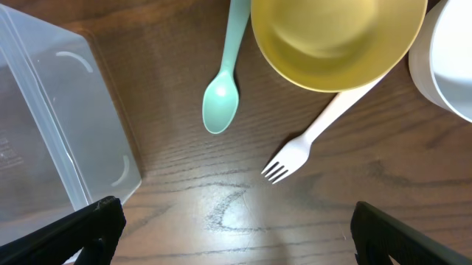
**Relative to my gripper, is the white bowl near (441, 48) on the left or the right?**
right

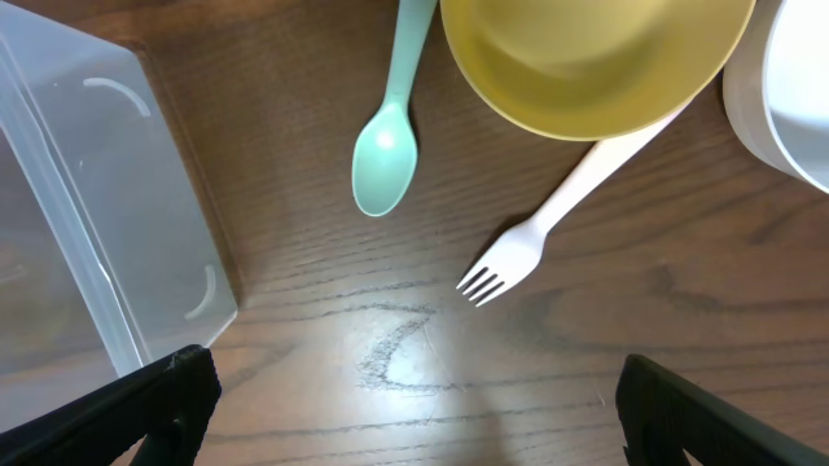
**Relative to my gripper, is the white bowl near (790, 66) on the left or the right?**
right

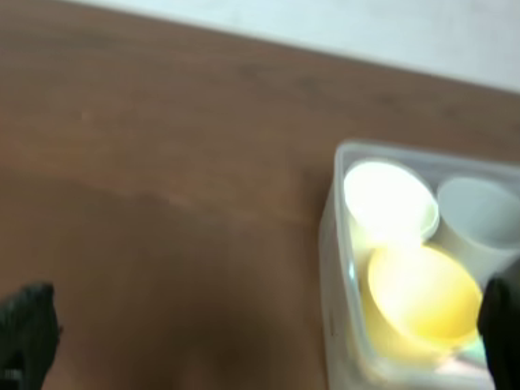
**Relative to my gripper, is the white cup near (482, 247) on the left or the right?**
right

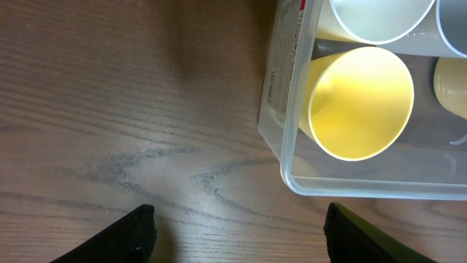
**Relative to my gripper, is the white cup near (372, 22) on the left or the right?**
right

